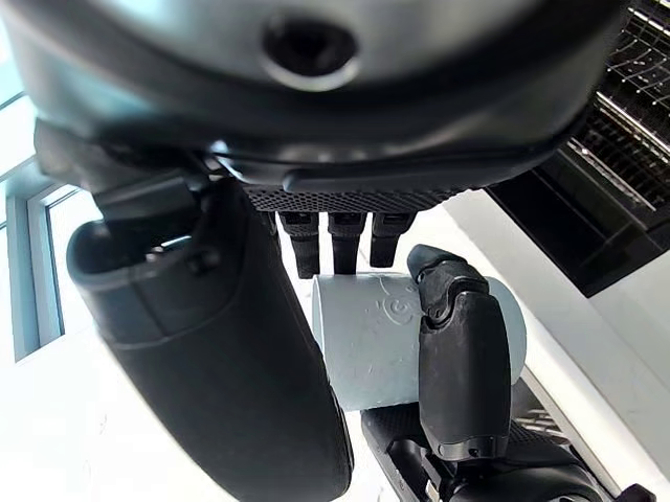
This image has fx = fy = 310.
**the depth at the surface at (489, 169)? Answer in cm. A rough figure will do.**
6 centimeters.

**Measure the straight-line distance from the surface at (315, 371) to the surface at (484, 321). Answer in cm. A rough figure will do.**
7 centimeters.

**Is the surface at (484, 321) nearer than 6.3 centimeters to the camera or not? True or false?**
False.

